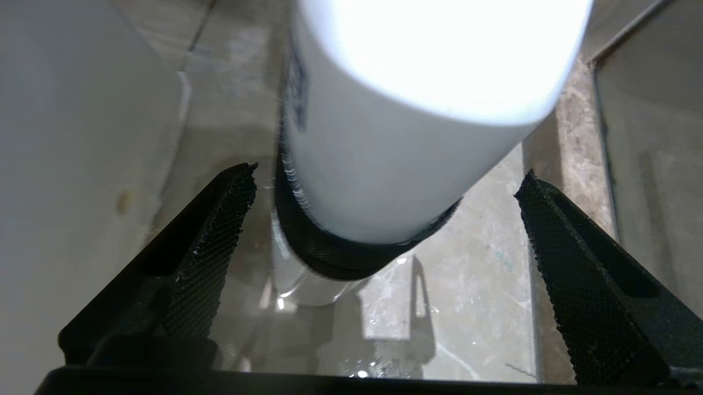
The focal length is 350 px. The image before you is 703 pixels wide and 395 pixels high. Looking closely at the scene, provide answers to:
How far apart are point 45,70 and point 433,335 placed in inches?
10.88

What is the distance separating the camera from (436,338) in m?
0.267

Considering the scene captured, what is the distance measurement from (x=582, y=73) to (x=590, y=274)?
34.2 cm

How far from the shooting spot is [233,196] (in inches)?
4.07

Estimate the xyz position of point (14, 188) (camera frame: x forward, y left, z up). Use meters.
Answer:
(0.144, 0.140, 0.004)

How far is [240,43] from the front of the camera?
0.329m

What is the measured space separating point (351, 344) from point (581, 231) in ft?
0.650

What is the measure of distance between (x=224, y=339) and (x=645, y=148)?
0.355 m

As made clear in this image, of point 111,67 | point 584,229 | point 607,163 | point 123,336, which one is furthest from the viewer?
point 607,163

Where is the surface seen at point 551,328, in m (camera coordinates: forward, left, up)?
(0.272, -0.155, -0.103)

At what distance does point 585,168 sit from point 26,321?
388mm

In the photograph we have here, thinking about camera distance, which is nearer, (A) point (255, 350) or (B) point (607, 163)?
(A) point (255, 350)

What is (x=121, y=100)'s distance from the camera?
206 mm

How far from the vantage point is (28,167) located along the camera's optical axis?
0.489 ft

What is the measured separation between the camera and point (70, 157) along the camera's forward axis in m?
0.171

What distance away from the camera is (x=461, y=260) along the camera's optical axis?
0.969 feet

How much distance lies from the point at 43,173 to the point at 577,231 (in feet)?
0.690

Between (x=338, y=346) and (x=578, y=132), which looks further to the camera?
(x=578, y=132)

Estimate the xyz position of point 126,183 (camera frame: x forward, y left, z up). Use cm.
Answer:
(22.2, 14.4, 0.9)

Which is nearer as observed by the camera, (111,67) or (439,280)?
(111,67)

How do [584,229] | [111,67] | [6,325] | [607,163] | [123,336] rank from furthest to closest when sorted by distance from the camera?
1. [607,163]
2. [111,67]
3. [6,325]
4. [584,229]
5. [123,336]

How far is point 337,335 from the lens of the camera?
0.253 m

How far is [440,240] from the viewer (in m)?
0.298
